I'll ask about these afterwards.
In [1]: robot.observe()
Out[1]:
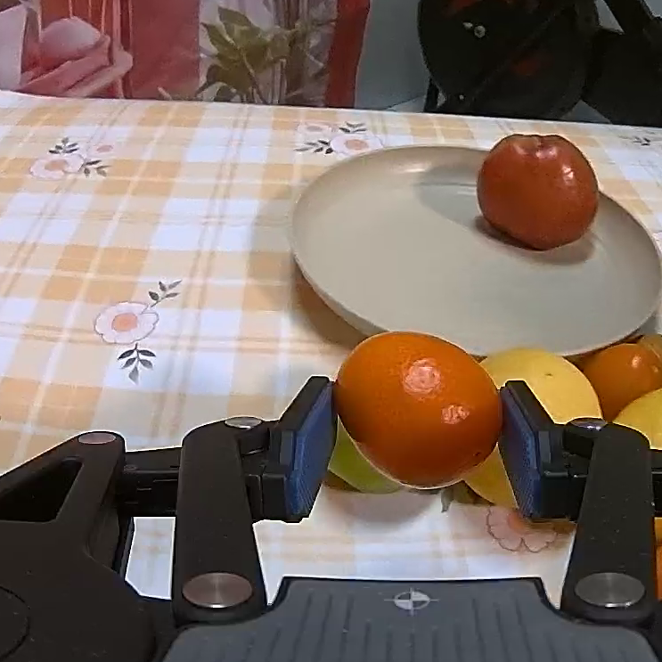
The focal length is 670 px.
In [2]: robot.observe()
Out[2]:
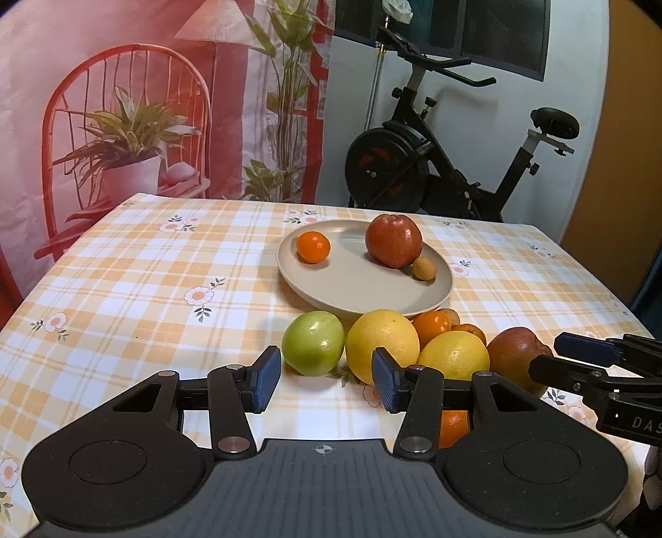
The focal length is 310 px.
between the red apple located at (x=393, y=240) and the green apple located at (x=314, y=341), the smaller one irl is the green apple.
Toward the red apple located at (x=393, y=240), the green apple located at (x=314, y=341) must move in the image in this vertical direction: up.
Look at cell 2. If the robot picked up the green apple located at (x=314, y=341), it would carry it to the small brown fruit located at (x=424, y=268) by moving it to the right in the frame.
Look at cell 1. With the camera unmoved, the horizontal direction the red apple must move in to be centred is left.
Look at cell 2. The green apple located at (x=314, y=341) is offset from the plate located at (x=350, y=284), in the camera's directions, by 36 mm to the left, 37 mm down and 118 mm back.
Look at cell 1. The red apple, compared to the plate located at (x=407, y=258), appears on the right side in the image.
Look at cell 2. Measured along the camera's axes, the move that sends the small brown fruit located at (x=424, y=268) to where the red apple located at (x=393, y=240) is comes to 35 mm to the left, 31 mm up and 3 mm forward.
